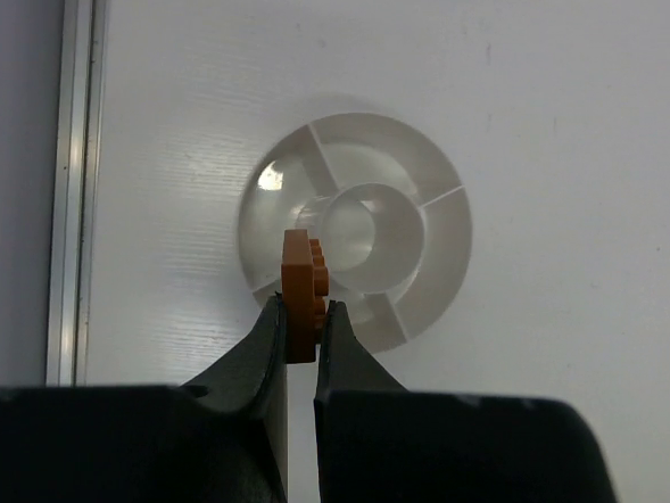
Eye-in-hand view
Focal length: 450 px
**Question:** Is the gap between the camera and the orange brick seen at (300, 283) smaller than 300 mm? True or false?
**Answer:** True

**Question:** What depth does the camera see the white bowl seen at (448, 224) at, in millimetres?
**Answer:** Maybe 301 mm.

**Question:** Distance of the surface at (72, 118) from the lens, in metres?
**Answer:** About 0.318 m.

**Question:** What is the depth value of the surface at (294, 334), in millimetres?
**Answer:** Looks like 109 mm.

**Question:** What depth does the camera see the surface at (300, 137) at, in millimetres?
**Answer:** Approximately 263 mm.

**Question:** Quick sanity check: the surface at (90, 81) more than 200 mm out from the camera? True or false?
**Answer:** True

